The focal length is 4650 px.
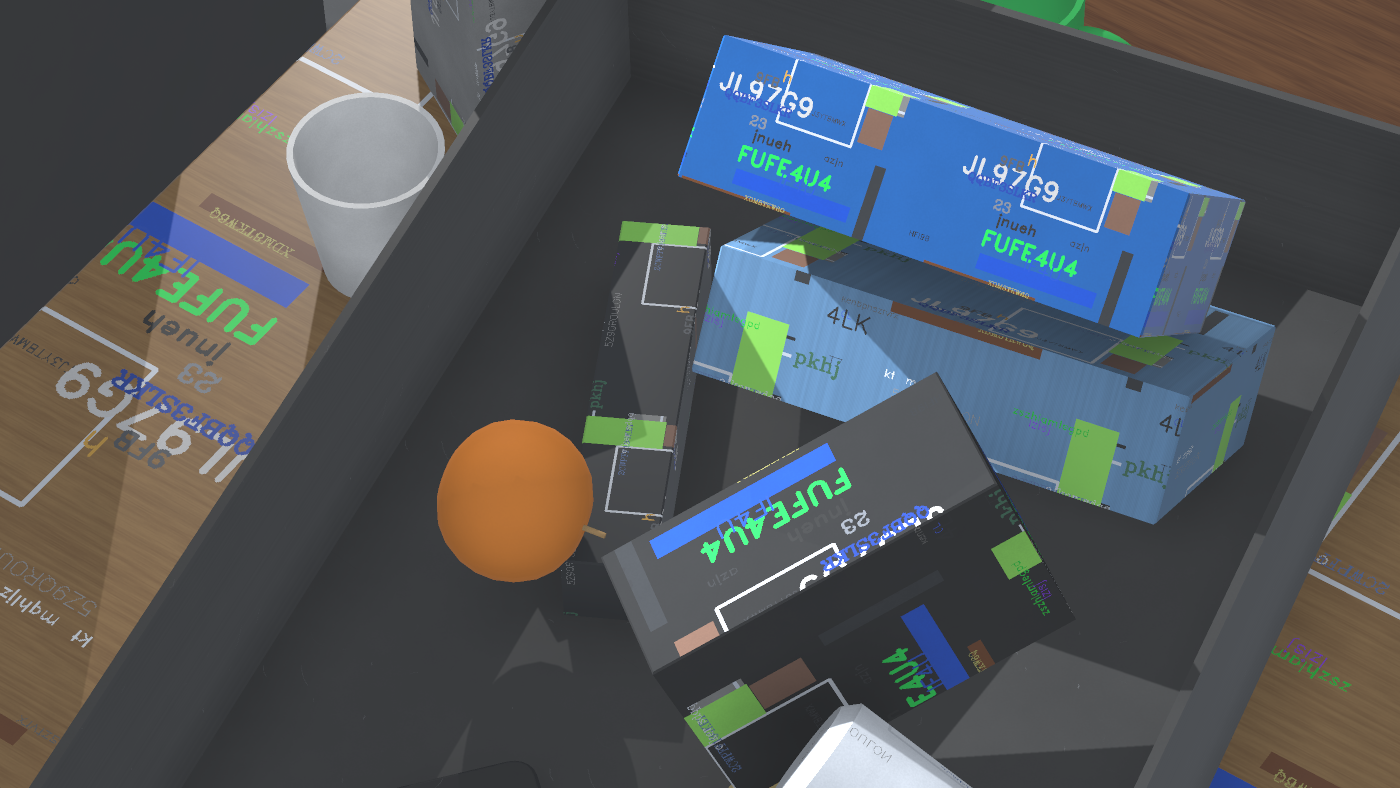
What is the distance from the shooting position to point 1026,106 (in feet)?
6.951

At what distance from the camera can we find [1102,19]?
2641 millimetres

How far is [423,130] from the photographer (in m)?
2.115

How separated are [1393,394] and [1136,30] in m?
0.581

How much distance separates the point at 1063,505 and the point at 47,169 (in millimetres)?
679

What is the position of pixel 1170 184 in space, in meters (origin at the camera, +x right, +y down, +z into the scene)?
(0.190, -0.085, 1.878)

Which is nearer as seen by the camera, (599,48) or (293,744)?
(293,744)

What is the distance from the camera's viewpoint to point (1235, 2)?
8.412 feet

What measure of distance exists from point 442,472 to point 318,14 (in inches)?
24.94

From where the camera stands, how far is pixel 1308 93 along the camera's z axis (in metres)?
2.578

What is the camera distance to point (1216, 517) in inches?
80.46

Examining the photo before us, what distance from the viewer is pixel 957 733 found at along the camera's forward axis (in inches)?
77.61

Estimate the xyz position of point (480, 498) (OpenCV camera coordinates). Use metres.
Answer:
(-0.092, 0.044, 1.943)

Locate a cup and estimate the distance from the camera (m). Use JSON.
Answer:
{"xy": [360, 176], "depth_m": 2.147}

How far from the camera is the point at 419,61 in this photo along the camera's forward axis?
2.223 m

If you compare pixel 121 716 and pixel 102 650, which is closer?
pixel 121 716

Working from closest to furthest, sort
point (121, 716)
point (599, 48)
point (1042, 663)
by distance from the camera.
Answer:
point (121, 716) → point (1042, 663) → point (599, 48)

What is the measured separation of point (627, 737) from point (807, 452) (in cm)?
17.6
